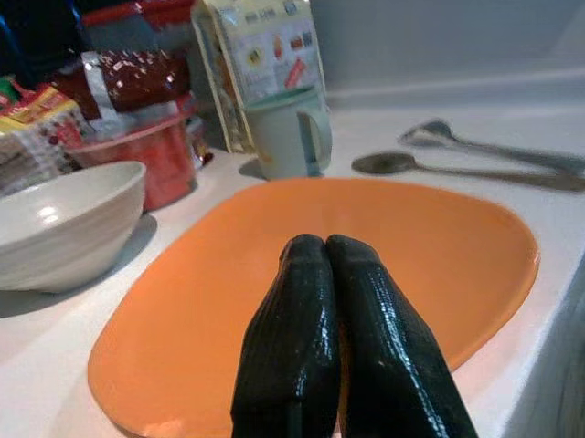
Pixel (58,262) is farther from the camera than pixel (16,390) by 5.1 centimeters.
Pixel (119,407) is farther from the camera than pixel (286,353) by 9.5 centimeters.
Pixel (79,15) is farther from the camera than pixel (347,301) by 45.2 centimeters.
